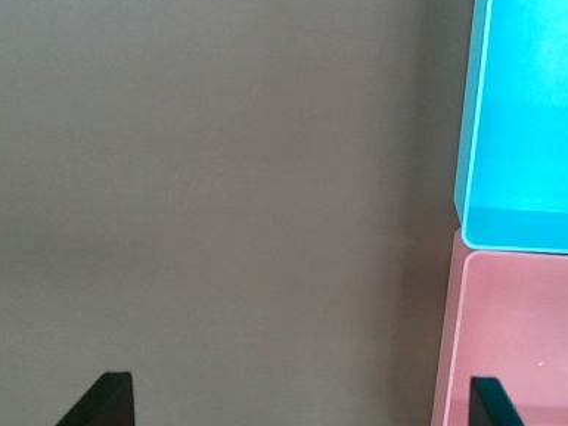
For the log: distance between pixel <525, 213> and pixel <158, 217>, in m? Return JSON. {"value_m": 0.387}
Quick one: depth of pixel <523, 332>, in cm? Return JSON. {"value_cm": 61.5}
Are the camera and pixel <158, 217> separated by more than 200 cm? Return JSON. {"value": false}
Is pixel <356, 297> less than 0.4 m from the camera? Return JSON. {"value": false}
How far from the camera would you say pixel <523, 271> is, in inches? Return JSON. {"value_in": 23.4}
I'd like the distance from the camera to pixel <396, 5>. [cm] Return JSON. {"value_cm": 53.3}
